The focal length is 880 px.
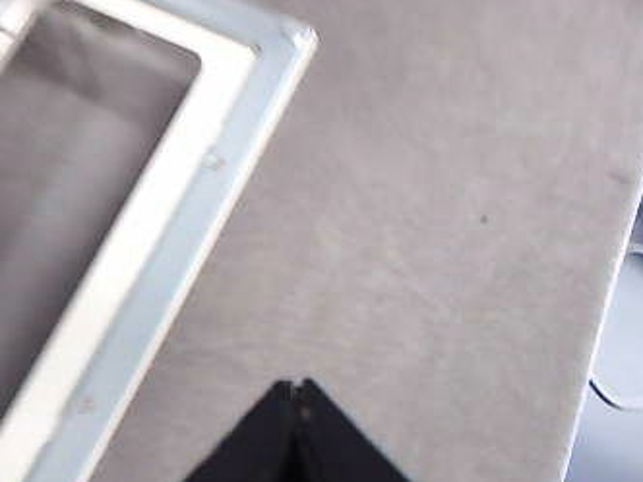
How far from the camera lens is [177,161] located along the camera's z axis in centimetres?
39.6

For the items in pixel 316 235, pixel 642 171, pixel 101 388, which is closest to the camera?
pixel 101 388

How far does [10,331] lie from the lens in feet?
1.331

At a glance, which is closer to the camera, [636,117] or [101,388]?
[101,388]

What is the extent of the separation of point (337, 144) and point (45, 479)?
0.714ft

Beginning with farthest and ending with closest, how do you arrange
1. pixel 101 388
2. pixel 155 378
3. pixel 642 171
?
pixel 642 171 → pixel 155 378 → pixel 101 388

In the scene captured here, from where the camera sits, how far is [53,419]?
1.155ft

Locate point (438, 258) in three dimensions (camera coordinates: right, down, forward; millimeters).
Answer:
(59, 9, 441)

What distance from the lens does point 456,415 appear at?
1.365ft

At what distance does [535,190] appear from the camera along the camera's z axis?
460mm

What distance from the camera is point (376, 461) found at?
0.334 feet

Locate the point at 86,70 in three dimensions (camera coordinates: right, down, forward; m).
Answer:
(-0.123, -0.089, 0.456)

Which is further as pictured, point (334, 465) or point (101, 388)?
point (101, 388)

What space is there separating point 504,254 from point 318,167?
0.104 m

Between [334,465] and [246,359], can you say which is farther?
[246,359]

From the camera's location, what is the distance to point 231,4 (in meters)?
0.427

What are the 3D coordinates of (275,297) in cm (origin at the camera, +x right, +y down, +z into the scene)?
(-2.2, 2.7, 42.6)

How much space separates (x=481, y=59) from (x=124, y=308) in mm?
242

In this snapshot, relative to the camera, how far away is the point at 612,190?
1.522ft

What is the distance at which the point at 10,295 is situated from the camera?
41.1 cm

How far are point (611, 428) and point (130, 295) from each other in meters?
1.005

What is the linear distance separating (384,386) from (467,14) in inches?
8.47

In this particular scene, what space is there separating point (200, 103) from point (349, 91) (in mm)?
96
